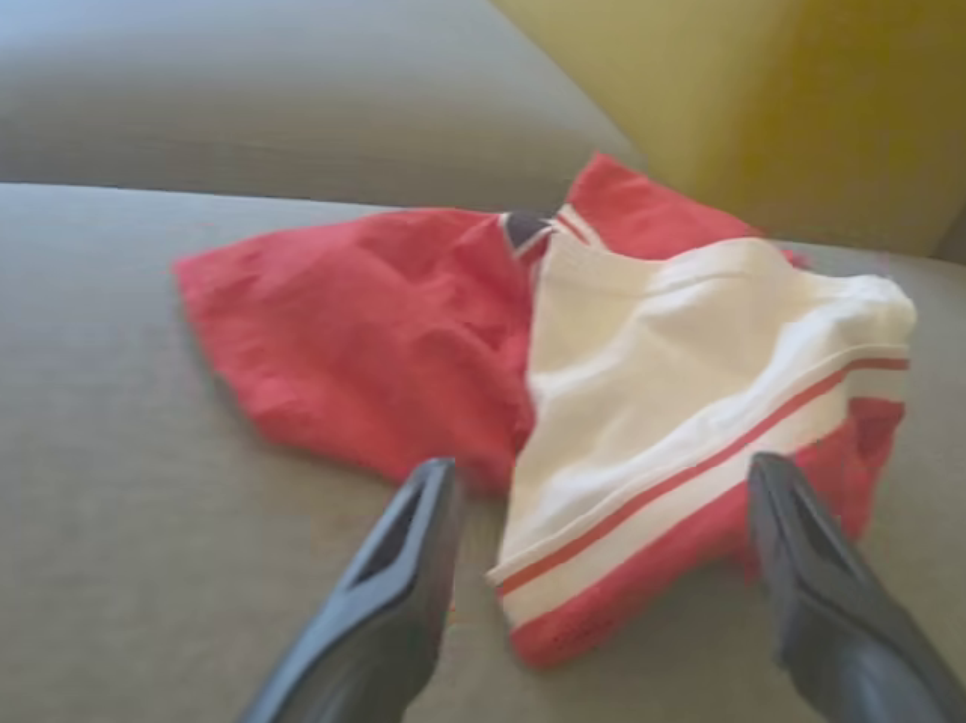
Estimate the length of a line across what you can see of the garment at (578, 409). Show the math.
True size ≈ 17.5 cm
Opposite edges: (347, 463), (908, 332)
Apparent size = √((908 − 347)² + (463 − 332)²) = 576 px
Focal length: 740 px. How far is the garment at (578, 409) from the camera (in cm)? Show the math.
Distance from the camera = focal length × true size / apparent size = 740 × 17.5 / 576 = 22.5 cm
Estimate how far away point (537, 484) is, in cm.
21.1
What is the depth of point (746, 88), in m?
0.64
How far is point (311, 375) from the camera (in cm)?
24.1
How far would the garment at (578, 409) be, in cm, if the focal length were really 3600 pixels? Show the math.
Distance from the camera = focal length × true size / apparent size = 3600 × 17.5 / 576 = 109.4 cm
